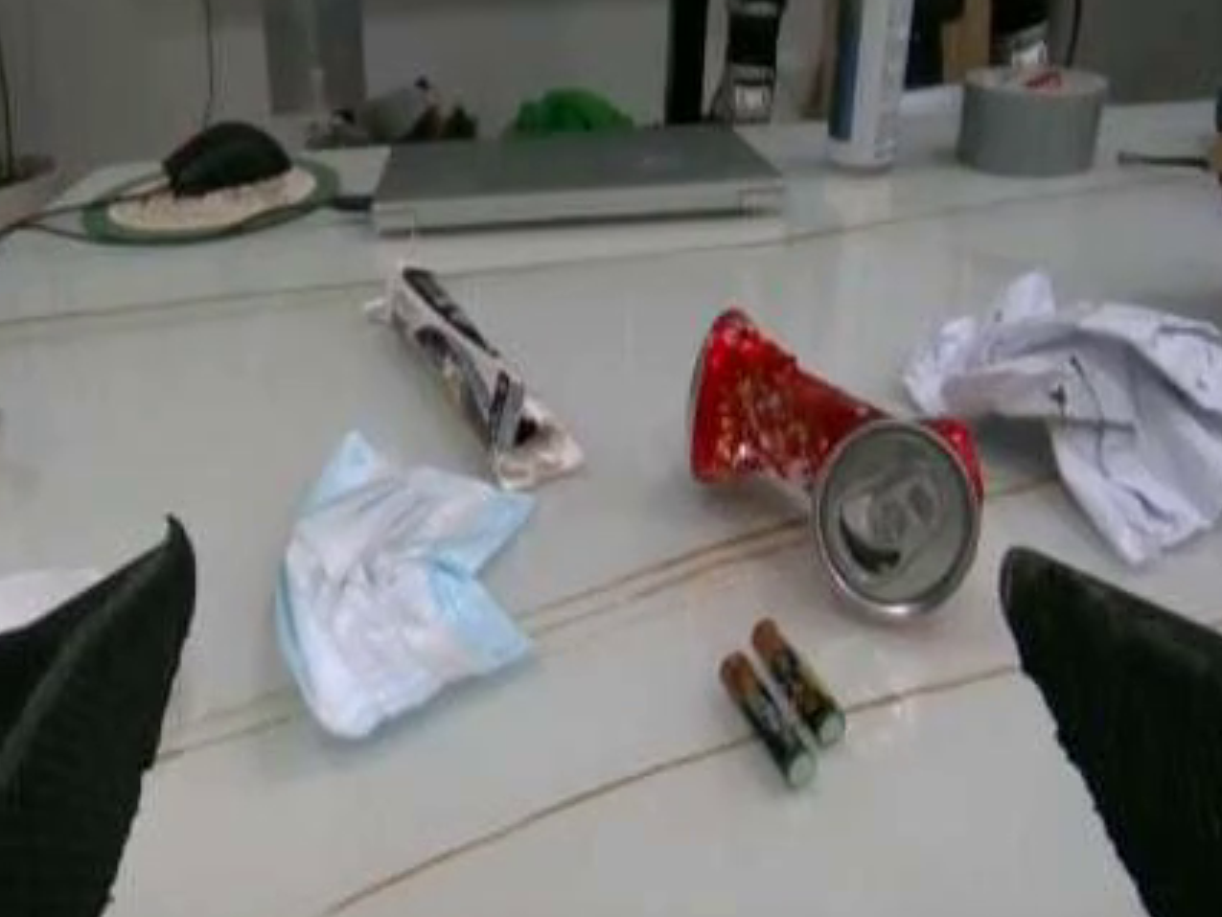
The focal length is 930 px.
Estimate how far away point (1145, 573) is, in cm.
33.9
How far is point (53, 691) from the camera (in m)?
0.080
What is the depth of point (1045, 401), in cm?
37.9
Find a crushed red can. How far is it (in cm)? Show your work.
Location: (898, 487)
Edge pixels: (692, 406), (975, 547)
Span in the image = √((975 - 692)² + (547 - 406)²) = 316 px
Actual span ≈ 11.0 cm
Distance = focal length × actual span / span in the image = 930 × 11.0 / 316 = 32.4 cm
